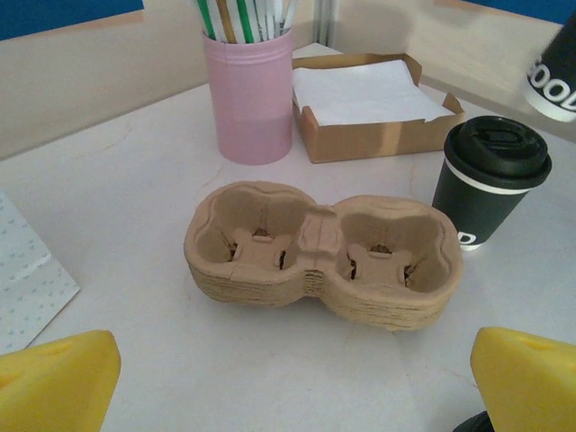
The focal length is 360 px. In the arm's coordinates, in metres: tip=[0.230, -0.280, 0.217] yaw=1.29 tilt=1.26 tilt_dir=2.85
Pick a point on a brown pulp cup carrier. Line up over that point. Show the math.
Brown pulp cup carrier: pixel (379, 258)
Where the gripper would land: below the image
Error right in the image ≈ 0.083 m
Error up in the image ≈ 0.159 m
Image right, in the arm's axes = (cos(yaw), sin(yaw)) = (cos(1.29), sin(1.29)) = (0.277, 0.961)
Image up, in the arm's axes = (-sin(yaw), cos(yaw)) = (-0.961, 0.277)
Move = error right · image right + error up · image up = 0.083 · (0.277, 0.961) + 0.159 · (-0.961, 0.277) = (-0.130, 0.124) m
Goal = tip + move = (0.230, -0.280) + (-0.130, 0.124) = (0.100, -0.156) m
Length of the move = √((-0.130)² + 0.124²) = 0.180 m
Lined up already (within 0.02 m)? 0.180 ≥ 0.02, so no
